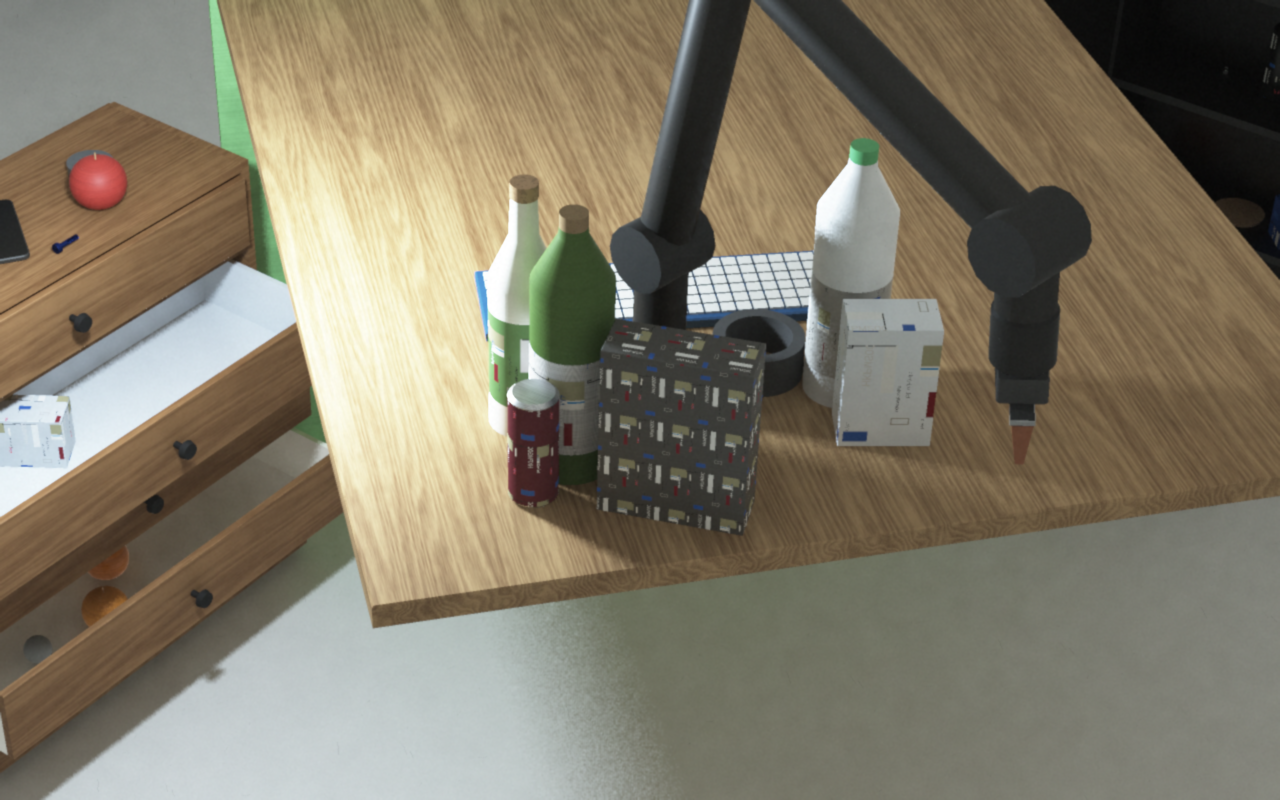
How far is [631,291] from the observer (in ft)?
9.218

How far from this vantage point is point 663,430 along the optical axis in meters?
2.426

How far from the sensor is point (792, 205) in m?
3.007

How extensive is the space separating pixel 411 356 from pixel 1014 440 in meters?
0.788

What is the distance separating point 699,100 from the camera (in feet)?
7.817

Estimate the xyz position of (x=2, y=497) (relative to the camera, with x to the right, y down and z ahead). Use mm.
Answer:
(-865, 132, 3265)

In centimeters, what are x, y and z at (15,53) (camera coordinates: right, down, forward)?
(-133.2, -73.9, 513.2)

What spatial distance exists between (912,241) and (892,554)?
102.9 centimetres

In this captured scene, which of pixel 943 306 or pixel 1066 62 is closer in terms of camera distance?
pixel 943 306

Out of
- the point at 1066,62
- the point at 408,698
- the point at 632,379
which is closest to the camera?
the point at 632,379

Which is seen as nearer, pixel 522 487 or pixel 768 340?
pixel 522 487

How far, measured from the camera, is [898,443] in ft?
8.559

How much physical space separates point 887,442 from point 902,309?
0.502 ft

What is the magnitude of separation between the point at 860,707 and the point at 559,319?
4.427 ft

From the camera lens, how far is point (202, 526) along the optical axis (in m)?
3.644

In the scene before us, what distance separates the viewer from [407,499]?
2.513 metres

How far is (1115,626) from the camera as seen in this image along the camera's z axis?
3.748 meters
